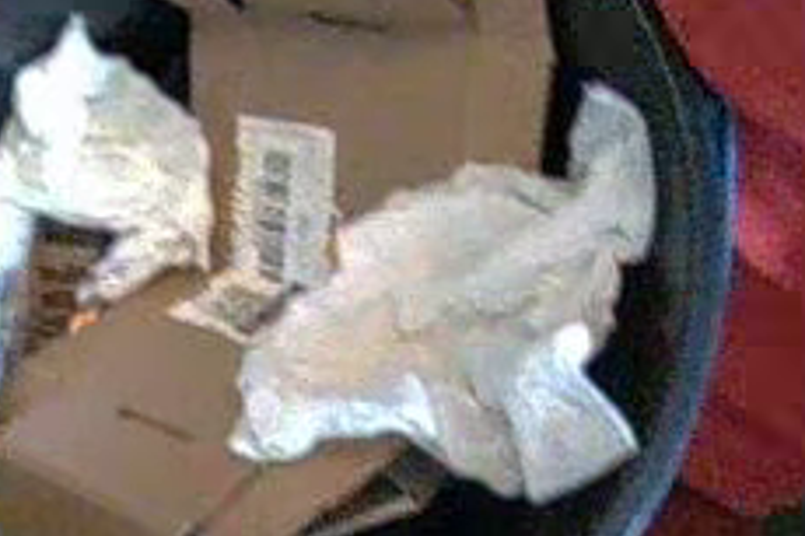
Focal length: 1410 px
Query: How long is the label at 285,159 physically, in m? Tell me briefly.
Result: close to 0.057m
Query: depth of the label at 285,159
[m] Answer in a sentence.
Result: Its depth is about 0.499m.
